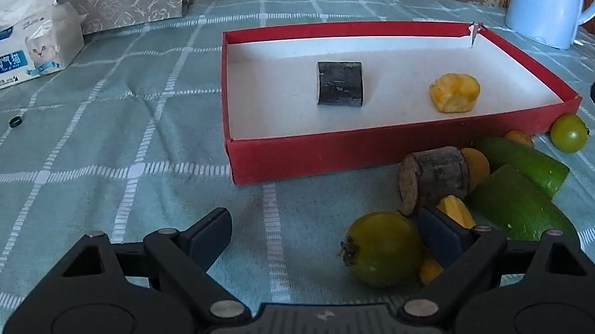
Prompt: In a copy of this image mirrored left-to-right, is the tissue pack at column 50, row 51 to the left or right of the dark cylindrical chunk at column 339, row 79?
[A] left
[B] right
Response: B

Prompt: Scanning the image like a line of Arabic text, which would you come to first, the light blue kettle or the tissue pack?
[A] the light blue kettle
[B] the tissue pack
Response: A

Prompt: If the dark cylindrical chunk and the light blue kettle traded places, would the light blue kettle then be on the left or right of the dark cylindrical chunk in the photo?
[A] right
[B] left
Response: B

Prompt: Stretching a string straight from the camera to each, which of the light blue kettle or the dark cylindrical chunk needs more string?
[A] the light blue kettle
[B] the dark cylindrical chunk
Response: A

